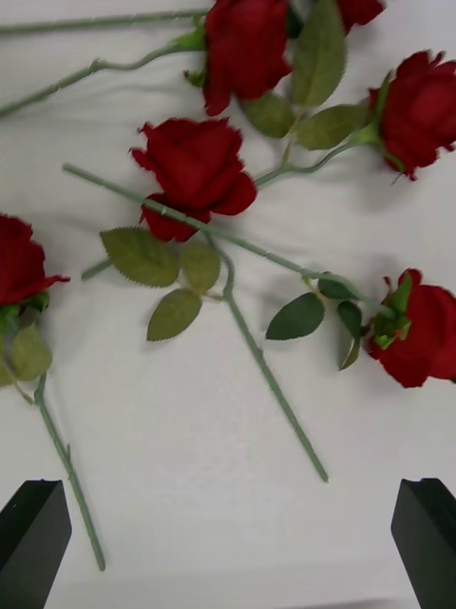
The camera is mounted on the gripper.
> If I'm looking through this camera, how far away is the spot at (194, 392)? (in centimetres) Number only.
33.0
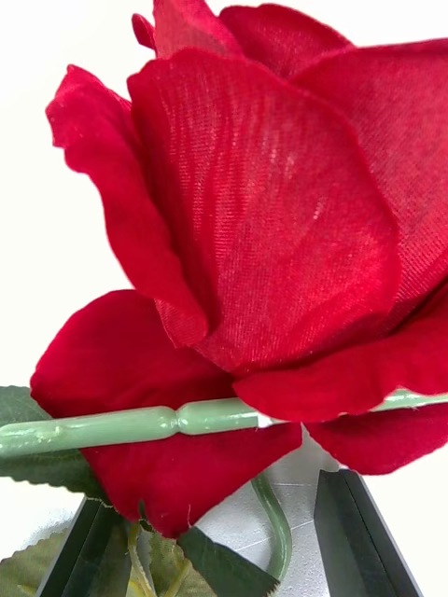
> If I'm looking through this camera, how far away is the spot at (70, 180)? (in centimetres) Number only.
10.5
